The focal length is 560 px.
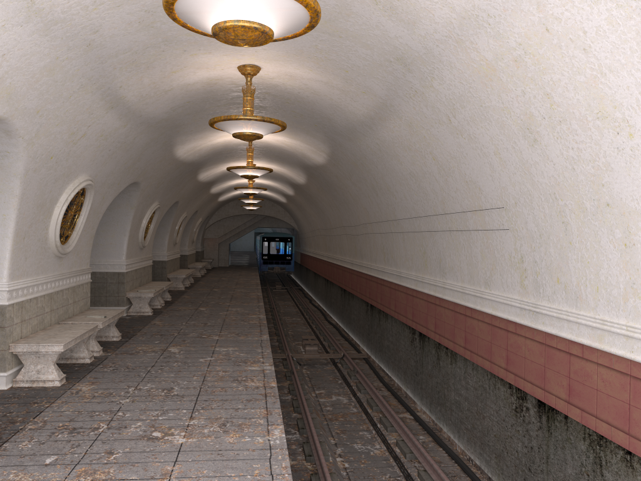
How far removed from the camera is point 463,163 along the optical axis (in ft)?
20.6

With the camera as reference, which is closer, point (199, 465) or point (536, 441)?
point (199, 465)

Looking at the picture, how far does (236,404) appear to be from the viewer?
19.7ft

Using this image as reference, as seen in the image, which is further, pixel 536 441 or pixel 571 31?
pixel 536 441

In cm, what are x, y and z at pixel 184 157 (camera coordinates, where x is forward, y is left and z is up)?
(1242, 303, 186)

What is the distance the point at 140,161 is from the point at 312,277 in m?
17.0

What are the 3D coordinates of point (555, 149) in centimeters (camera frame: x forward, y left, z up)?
(449, -190, 74)

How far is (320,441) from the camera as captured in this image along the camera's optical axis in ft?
25.5

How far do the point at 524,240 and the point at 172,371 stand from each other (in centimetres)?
476

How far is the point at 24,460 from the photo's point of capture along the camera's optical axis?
4425mm

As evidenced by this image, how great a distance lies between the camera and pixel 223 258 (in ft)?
109

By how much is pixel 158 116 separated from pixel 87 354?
11.9 ft

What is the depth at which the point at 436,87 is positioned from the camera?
5541 mm

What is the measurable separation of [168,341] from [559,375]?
6.52 m

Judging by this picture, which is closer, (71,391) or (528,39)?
(528,39)

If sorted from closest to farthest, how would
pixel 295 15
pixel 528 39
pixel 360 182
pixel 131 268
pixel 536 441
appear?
pixel 295 15
pixel 528 39
pixel 536 441
pixel 360 182
pixel 131 268

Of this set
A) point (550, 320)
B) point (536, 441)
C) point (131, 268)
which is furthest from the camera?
point (131, 268)

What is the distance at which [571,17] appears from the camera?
3443mm

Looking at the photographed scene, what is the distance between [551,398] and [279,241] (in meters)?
29.7

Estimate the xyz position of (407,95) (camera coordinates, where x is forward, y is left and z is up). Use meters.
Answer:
(6.21, -0.97, 1.62)

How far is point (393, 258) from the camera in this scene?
1092 cm

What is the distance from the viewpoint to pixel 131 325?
11005mm

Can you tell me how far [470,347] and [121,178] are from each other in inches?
258
